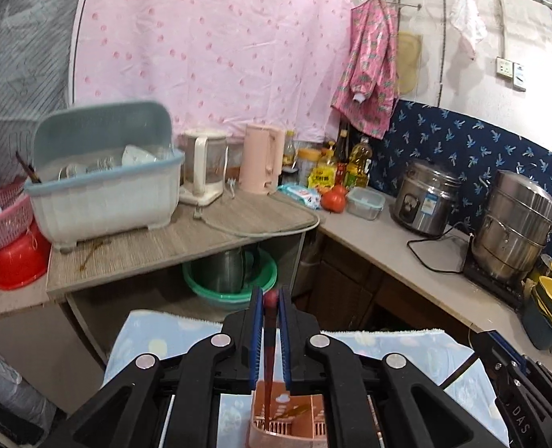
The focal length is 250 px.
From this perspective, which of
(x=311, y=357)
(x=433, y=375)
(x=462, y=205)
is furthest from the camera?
(x=462, y=205)

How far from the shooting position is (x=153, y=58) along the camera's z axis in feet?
1.807

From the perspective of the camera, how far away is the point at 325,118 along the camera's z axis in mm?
1153

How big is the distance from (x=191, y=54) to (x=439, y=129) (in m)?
1.066

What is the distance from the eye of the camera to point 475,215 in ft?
2.847

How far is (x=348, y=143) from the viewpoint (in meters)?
1.090

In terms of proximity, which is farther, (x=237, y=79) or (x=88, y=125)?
(x=237, y=79)

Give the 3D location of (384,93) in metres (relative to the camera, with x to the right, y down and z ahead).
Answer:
(0.521, -0.630, 0.986)

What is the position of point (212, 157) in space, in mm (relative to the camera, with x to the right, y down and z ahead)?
(-199, -208, 736)

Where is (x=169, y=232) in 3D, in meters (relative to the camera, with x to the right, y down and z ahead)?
(-0.270, 0.020, 0.589)

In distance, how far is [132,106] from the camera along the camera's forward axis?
515 mm

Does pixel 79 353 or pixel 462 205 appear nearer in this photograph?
pixel 79 353

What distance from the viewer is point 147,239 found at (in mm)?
543

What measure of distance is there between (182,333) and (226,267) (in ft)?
1.395

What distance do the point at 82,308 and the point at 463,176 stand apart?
1459 millimetres

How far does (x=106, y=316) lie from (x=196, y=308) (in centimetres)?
33.7

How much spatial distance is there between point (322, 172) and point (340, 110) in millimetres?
331

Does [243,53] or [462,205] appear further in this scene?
[462,205]

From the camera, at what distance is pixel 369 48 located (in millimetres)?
880

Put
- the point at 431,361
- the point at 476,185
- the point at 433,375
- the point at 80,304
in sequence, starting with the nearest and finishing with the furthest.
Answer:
the point at 433,375 < the point at 431,361 < the point at 80,304 < the point at 476,185

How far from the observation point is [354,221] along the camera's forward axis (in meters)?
0.874

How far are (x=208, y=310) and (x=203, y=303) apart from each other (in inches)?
1.38

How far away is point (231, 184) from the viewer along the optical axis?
92.6cm
